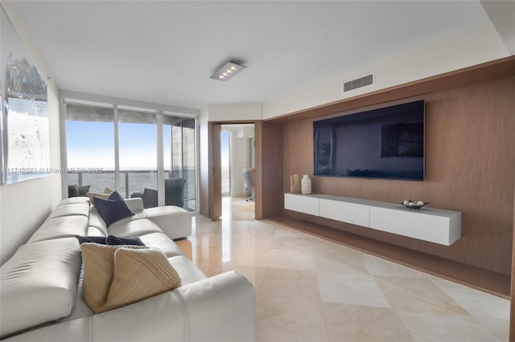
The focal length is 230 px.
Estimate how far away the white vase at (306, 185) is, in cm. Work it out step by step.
Edge pixels: (306, 174), (306, 194)
Physical size ≈ 35.7 cm
Apparent size = 194 − 174 = 20 px
Depth = focal length × physical size ÷ apparent size = 230 × 35.7 ÷ 20 = 410.6 cm
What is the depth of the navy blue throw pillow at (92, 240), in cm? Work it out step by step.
Edge pixels: (77, 239), (105, 239)
Physical size ≈ 17.3 cm
Apparent size = 105 − 77 = 28 px
Depth = focal length × physical size ÷ apparent size = 230 × 17.3 ÷ 28 = 142.1 cm
